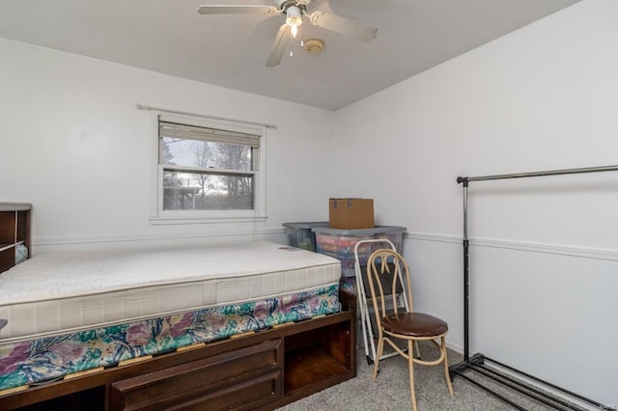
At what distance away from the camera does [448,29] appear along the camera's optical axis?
2.04 meters

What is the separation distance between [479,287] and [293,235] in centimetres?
178

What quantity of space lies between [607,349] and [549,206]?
0.84m

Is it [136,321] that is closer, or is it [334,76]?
[136,321]

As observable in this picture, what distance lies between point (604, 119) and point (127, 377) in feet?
9.26

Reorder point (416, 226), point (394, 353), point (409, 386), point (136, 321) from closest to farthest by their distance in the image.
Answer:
1. point (136, 321)
2. point (409, 386)
3. point (394, 353)
4. point (416, 226)

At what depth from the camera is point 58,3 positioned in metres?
1.81

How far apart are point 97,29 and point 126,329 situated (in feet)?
6.58

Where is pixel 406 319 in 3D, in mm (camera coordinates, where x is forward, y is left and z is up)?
(1940, -628, -740)

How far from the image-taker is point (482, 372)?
6.49 ft

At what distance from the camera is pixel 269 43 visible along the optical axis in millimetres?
2254

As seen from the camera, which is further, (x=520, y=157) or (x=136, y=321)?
(x=520, y=157)

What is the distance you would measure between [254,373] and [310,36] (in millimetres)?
2205

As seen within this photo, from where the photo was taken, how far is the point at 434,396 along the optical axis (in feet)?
5.95

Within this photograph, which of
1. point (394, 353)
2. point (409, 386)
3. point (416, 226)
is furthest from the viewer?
point (416, 226)

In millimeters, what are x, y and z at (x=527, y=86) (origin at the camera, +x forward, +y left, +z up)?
(2012, -1467, 800)

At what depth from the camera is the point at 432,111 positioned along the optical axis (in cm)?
262

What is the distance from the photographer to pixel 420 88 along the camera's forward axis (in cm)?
272

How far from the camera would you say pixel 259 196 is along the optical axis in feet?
10.8

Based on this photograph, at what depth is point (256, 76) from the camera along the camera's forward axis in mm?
2811

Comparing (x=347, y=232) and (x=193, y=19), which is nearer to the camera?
(x=193, y=19)

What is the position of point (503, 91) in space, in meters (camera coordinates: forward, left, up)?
(2.13, -1.38, 0.81)

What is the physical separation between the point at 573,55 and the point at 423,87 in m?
1.06
